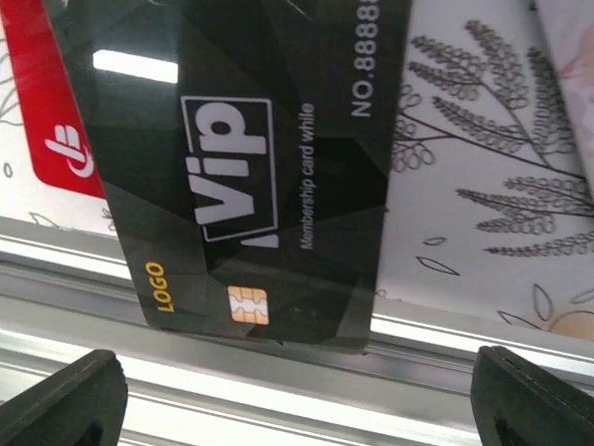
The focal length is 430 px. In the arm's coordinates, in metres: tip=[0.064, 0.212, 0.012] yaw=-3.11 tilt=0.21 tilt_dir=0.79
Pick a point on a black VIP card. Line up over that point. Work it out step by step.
Black VIP card: at (237, 100)
Spot straight below the gripper: (307, 347)
Error right in the image ≈ -0.010 m
Error up in the image ≈ 0.059 m
Image right, in the arm's axes = (cos(yaw), sin(yaw)) = (cos(-3.11), sin(-3.11)) = (-1.000, -0.032)
Image up, in the arm's axes = (-sin(yaw), cos(yaw)) = (0.032, -1.000)
Move = error right · image right + error up · image up = -0.010 · (-1.000, -0.032) + 0.059 · (0.032, -1.000) = (0.012, -0.059) m
New position = tip + move = (0.064, 0.212) + (0.012, -0.059) = (0.076, 0.153) m
Distance to move = √(0.012² + (-0.059)²) = 0.060 m
Lined up before the move (within 0.02 m)? 0.060 ≥ 0.02, so no
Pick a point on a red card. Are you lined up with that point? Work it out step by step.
Red card: at (60, 152)
Spot straight below the gripper: (307, 347)
Error right in the image ≈ -0.048 m
Error up in the image ≈ 0.048 m
Image right, in the arm's axes = (cos(yaw), sin(yaw)) = (cos(-3.11), sin(-3.11)) = (-1.000, -0.032)
Image up, in the arm's axes = (-sin(yaw), cos(yaw)) = (0.032, -1.000)
Move = error right · image right + error up · image up = -0.048 · (-1.000, -0.032) + 0.048 · (0.032, -1.000) = (0.050, -0.046) m
New position = tip + move = (0.064, 0.212) + (0.050, -0.046) = (0.114, 0.166) m
Distance to move = √(0.050² + (-0.046)²) = 0.068 m
Lined up (within 0.02 m)? 0.068 ≥ 0.02, so no
